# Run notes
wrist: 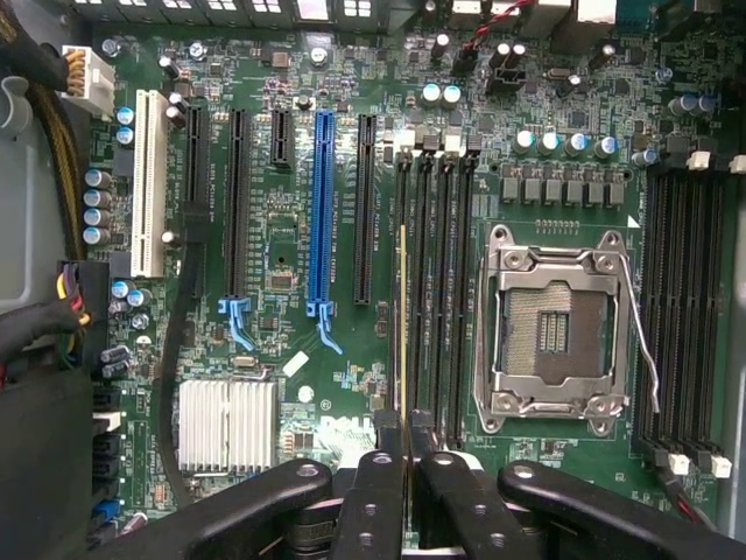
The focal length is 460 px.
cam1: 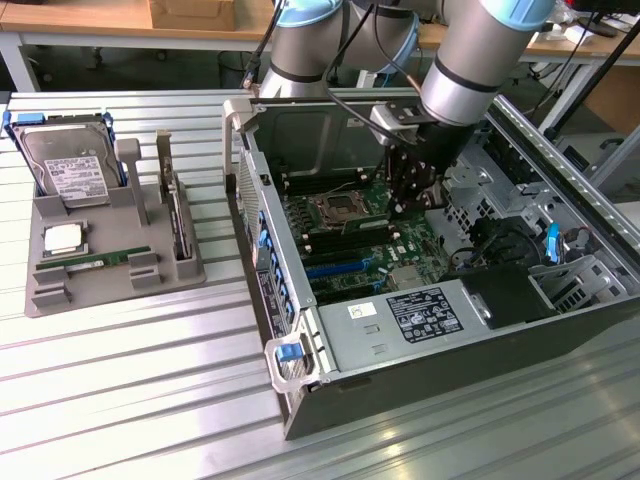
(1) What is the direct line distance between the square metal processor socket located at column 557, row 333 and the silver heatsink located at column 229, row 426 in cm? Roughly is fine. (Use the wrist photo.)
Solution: approx. 17 centimeters
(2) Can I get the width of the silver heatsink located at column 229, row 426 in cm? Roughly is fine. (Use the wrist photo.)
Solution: approx. 5 centimeters
